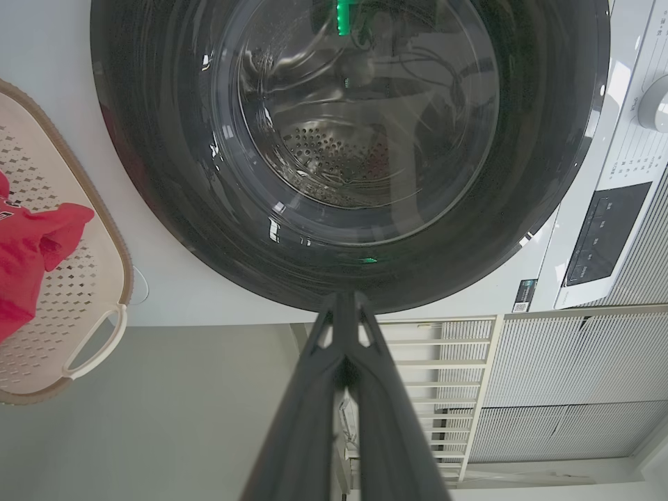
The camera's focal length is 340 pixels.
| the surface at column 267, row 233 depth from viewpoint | 43.9 cm. |
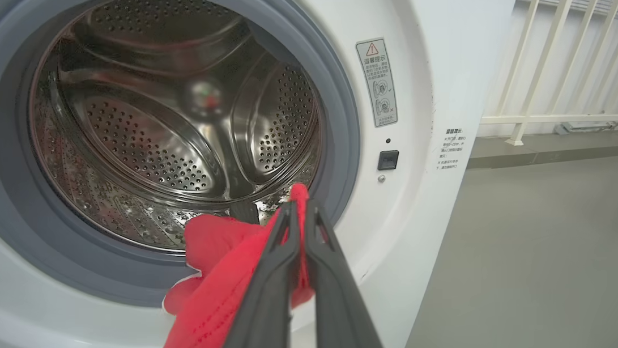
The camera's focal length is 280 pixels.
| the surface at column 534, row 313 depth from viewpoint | 72.8 cm. |
